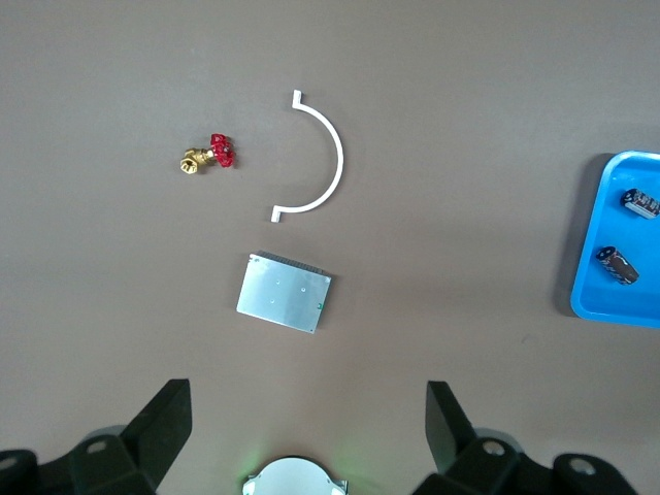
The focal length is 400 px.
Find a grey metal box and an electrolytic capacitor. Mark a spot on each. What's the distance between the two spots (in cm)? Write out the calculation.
Grey metal box: pixel (285, 291), depth ≈ 62.5 cm
Electrolytic capacitor: pixel (611, 258), depth ≈ 60.8 cm
Offset in the image plane ≈ 50.4 cm
Depth offset = 62.5 - 60.8 = 1.7 cm
Total distance = √(offset in the image plane² + depth offset²) = √(50.4² + 1.7²) = 50.4 cm
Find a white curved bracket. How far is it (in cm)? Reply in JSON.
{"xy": [278, 210], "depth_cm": 61.5}
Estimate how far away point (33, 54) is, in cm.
59.6
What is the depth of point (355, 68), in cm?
58.9
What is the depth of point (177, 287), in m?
0.67
